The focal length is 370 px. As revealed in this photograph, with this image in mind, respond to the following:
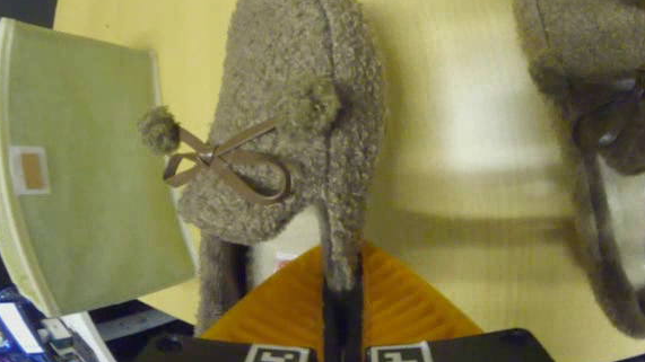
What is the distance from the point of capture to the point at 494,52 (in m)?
0.172

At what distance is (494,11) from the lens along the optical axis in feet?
0.547

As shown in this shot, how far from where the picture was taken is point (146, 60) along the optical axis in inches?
12.70

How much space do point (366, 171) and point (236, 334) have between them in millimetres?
71

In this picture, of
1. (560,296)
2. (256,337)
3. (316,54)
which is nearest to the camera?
(256,337)

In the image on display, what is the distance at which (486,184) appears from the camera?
188mm

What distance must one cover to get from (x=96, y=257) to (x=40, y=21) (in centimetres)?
102.0

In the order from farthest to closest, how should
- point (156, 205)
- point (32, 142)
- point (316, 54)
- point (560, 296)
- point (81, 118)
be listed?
1. point (156, 205)
2. point (81, 118)
3. point (32, 142)
4. point (560, 296)
5. point (316, 54)

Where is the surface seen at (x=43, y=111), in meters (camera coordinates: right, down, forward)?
(-0.230, -0.050, 0.236)

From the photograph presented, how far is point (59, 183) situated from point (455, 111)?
293 millimetres

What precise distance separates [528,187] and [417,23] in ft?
0.410

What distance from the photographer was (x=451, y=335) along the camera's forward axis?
0.087 meters

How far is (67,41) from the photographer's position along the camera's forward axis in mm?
249

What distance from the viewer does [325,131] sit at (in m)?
0.114

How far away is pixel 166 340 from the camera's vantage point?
0.256 ft

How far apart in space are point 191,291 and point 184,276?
0.024 meters

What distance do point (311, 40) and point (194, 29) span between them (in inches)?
9.03

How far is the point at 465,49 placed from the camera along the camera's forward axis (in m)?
0.180

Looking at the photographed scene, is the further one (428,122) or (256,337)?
(428,122)

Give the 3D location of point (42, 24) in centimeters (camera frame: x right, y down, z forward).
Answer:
(-86.3, -47.2, 77.8)

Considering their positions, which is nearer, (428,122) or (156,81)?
(428,122)

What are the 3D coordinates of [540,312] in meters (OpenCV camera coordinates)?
(0.124, 0.098, 0.180)
